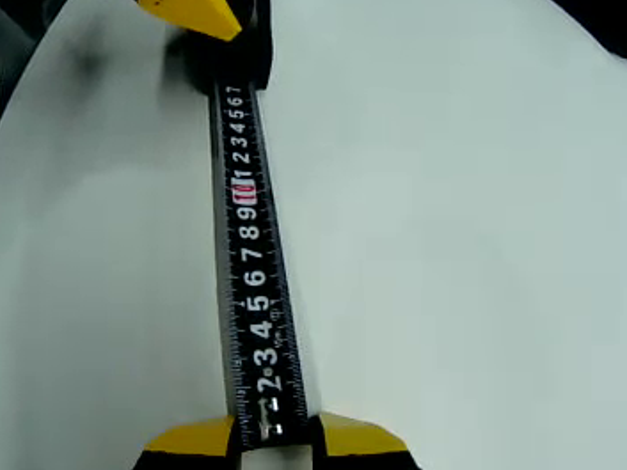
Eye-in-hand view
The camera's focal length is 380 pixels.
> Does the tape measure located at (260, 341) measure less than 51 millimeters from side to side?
Yes
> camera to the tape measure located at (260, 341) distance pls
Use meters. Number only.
0.125
